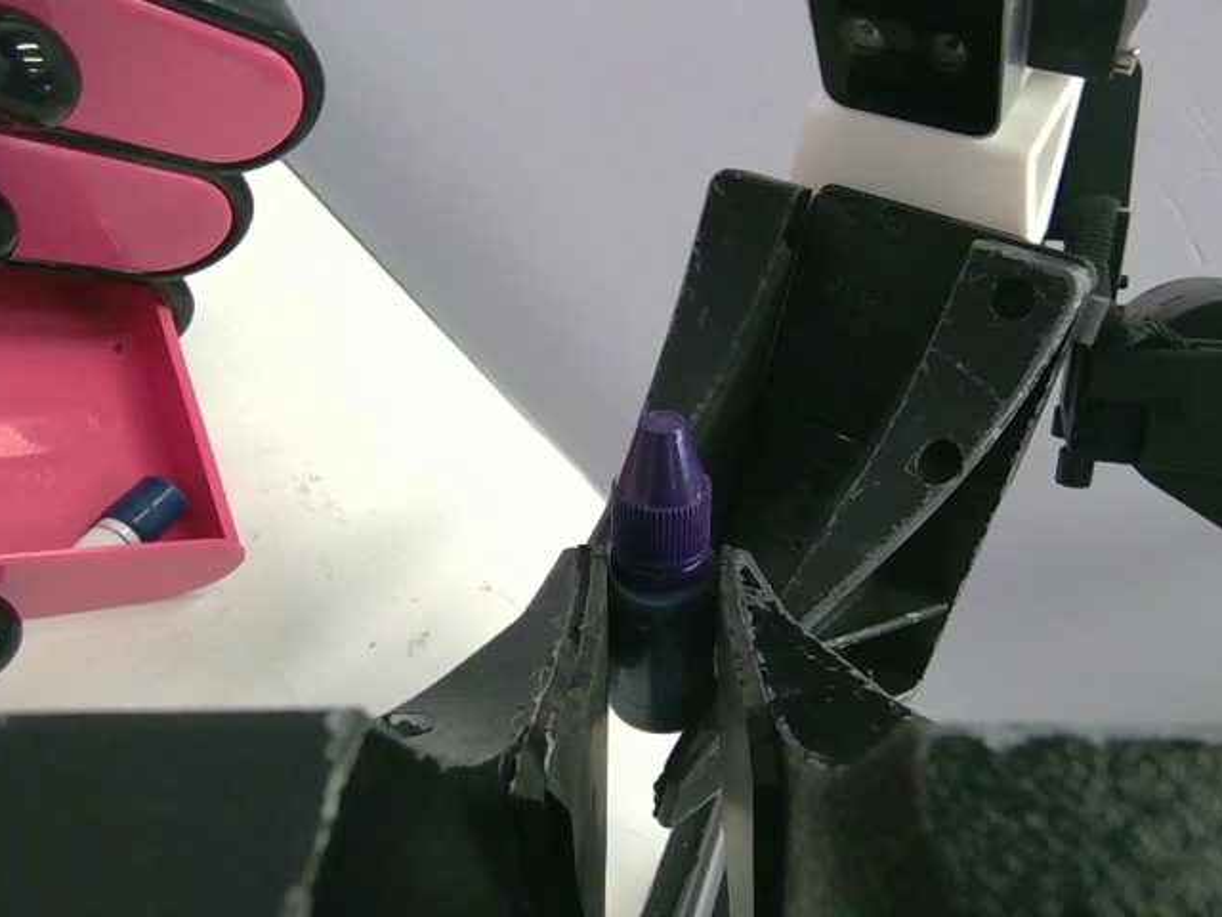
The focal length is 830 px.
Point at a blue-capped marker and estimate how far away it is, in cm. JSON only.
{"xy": [140, 516], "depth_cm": 30.4}
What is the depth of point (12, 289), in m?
0.33
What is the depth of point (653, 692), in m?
0.14
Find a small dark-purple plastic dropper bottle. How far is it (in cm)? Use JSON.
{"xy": [663, 558], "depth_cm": 12.9}
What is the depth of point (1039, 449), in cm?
56.3
